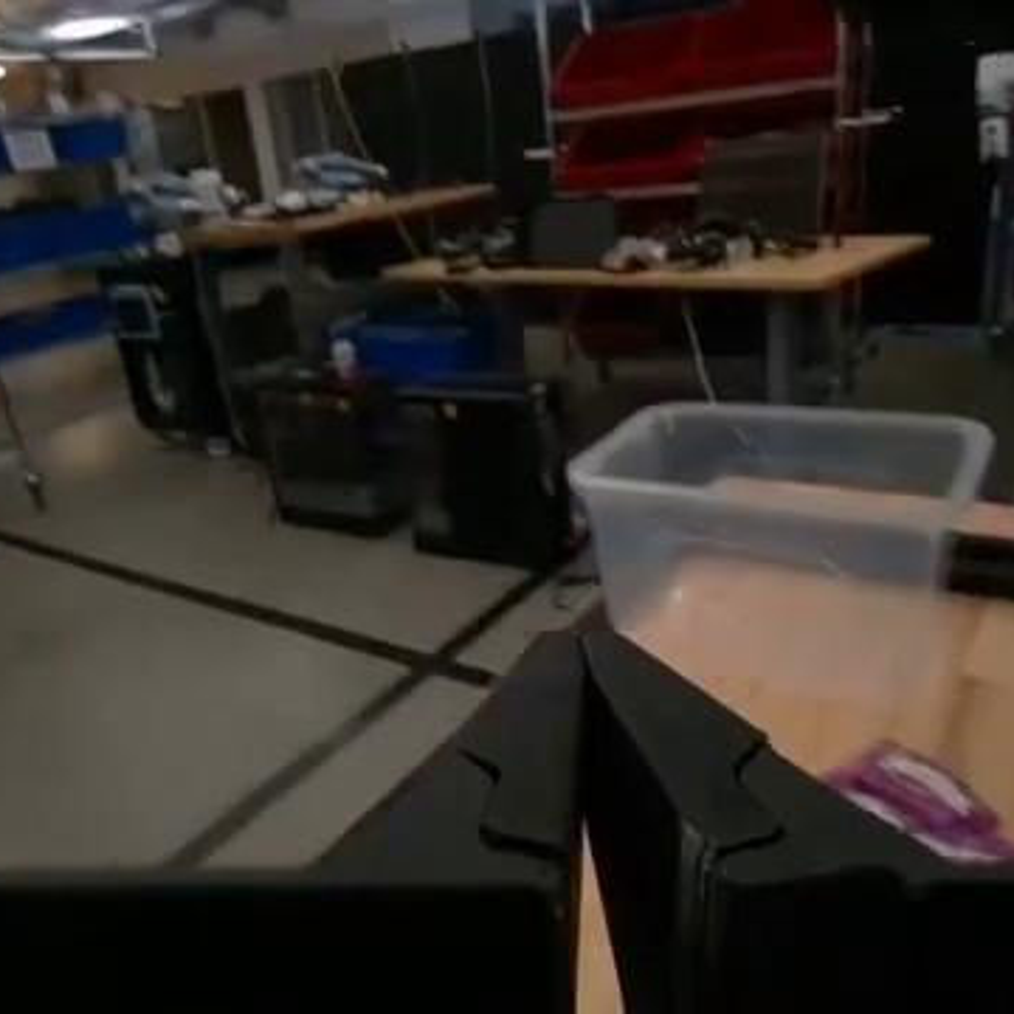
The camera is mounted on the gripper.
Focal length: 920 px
The bin @ (775,511) is approximately 8.8 inches in width.
The z-distance from the camera to the purple packet @ (894,775) is 20.1 inches.
The distance between the lens and the bin @ (775,511) is 21.7 inches.
